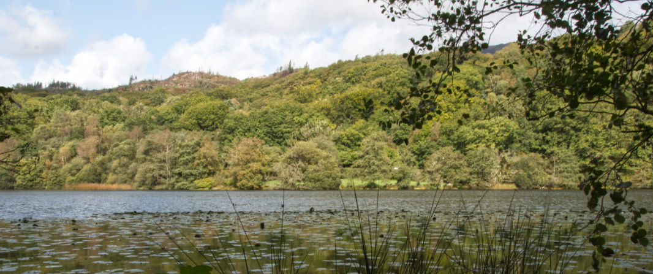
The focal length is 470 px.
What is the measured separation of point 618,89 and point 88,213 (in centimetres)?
2125

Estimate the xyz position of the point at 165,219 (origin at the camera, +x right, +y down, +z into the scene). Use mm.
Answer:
(-5474, 2805, 15794)

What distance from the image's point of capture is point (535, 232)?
11735 mm

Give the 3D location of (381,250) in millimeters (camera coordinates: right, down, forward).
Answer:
(962, 1971, 8199)

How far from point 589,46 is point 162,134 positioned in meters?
67.6

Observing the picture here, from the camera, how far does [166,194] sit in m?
48.3

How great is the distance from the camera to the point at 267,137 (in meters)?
76.1

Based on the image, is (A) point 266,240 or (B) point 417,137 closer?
(A) point 266,240

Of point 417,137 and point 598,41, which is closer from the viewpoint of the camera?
point 598,41

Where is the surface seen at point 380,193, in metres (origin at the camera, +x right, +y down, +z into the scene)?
(5.22, 5.44, 45.54)

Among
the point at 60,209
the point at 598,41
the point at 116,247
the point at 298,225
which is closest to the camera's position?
the point at 598,41

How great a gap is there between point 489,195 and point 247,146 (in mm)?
31977

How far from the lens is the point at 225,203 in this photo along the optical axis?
2854cm

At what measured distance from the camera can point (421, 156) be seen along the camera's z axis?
67.3 metres

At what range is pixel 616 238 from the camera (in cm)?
1040

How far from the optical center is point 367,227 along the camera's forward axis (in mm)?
12123

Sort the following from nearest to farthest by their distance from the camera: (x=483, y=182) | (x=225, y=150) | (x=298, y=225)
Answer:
1. (x=298, y=225)
2. (x=483, y=182)
3. (x=225, y=150)

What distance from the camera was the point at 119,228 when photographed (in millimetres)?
13004

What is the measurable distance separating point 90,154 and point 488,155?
55.6m

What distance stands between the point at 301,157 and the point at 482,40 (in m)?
53.6

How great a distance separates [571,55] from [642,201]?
30.3 metres

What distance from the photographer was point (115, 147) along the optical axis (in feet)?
225
